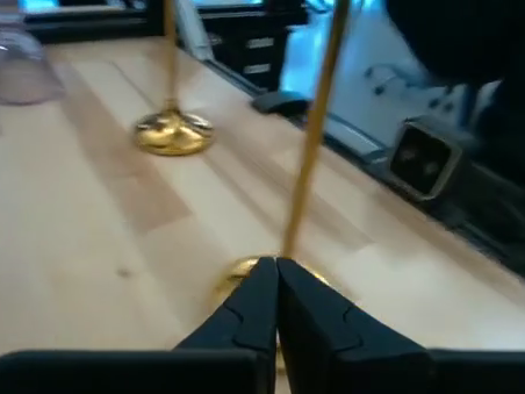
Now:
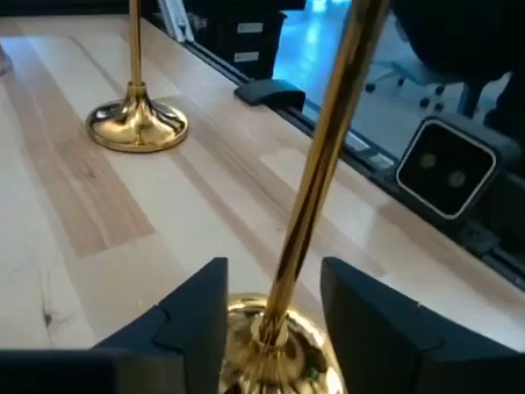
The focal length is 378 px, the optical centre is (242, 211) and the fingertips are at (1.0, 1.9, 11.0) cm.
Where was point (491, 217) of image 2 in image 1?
[461, 198]
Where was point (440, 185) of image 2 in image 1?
[421, 173]
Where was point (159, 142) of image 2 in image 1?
[190, 146]
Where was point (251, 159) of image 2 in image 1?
[264, 158]
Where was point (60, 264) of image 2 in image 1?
[127, 238]
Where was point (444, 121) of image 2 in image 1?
[420, 122]
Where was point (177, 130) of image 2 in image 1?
[204, 136]
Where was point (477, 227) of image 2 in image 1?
[451, 206]
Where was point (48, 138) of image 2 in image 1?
[102, 146]
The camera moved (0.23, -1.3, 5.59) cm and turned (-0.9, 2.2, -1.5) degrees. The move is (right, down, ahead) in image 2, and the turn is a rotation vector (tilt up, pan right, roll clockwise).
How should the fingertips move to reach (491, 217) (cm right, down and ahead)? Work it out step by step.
In image 1: (461, 198)
Lens distortion: small
Corrected for the turn = (461, 198) rotated by (0.9, -2.2, 1.5) degrees = (442, 198)
Parallax in x = 442 − 491 = -49 px
Pixels from centre = 442 − 242 = 200 px
Depth = (focal length × move right − pixels from centre × move ahead) / parallax = (378 × 0.23 − 200 × 5.59) / (-49) = (86.94 − 1118) / (-49) = -1031.06 / (-49) = 21.0 cm
Right of the camera ≈ 14.0 cm
Down from the camera ≈ 0.3 cm
Offset = (right, down, depth) − fingertips = (14.0, 0.3, 21.0) − (1.0, 1.9, 11.0) = (13.0, -1.6, 10.0) cm
Is that point where the fingertips would close? no
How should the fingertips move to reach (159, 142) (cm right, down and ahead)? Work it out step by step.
In image 1: (190, 146)
Lens distortion: small
Corrected for the turn = (190, 146) rotated by (0.9, -2.2, 1.5) degrees = (177, 138)
Parallax in x = 177 − 159 = 18 px
Pixels from centre = 177 − 242 = -65 px
Depth = (focal length × move right − pixels from centre × move ahead) / parallax = (378 × 0.23 − (-65) × 5.59) / 18 = (86.94 − (-363.35)) / 18 = 450.29 / 18 = 25.0 cm
Right of the camera = (x − centre x) × depth / focal length = (159 − 242) × 25.0 / 378 = -5.5 cm
Down from the camera = (y − centre y) × depth / focal length = (142 − 211) × 25.0 / 378 = -4.6 cm
Offset = (right, down, depth) − fingertips = (-5.5, -4.6, 25.0) − (1.0, 1.9, 11.0) = (-6.5, -6.5, 14.0) cm
Is that point where the fingertips would close? no
